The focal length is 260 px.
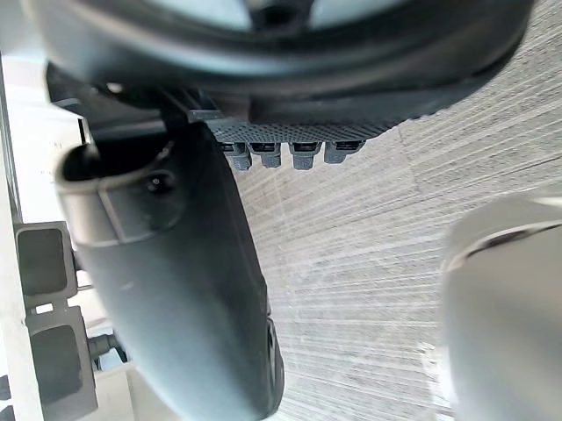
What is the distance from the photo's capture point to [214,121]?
7.2 centimetres

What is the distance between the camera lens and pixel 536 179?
0.441 meters

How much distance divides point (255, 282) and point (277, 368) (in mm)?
37

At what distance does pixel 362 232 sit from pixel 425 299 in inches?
8.18

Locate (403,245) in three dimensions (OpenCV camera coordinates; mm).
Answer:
(279, 68, 623)

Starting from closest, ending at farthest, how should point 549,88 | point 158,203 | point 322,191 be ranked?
point 158,203 < point 549,88 < point 322,191

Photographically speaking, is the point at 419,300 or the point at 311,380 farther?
the point at 311,380

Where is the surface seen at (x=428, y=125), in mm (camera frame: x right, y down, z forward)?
(298, -189, 551)

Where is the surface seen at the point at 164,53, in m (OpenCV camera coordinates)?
(-0.021, -0.029, 0.047)

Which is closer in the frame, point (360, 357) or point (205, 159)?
point (205, 159)

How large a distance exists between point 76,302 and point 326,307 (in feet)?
2.730

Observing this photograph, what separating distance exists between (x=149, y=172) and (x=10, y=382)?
39.55 inches

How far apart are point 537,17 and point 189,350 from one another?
0.658 meters

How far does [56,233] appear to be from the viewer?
88.7 cm

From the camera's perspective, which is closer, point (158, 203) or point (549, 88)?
point (158, 203)

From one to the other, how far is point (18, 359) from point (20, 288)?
0.630 feet

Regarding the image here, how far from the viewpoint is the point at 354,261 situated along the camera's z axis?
2.378ft

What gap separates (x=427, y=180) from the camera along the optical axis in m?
0.566

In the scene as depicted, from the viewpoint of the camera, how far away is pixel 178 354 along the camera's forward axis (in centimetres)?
6.1

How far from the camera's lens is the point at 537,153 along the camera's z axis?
0.434 meters

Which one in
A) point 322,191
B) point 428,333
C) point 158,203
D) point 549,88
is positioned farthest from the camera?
point 322,191

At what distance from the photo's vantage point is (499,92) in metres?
0.461

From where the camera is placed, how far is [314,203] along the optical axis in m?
0.795
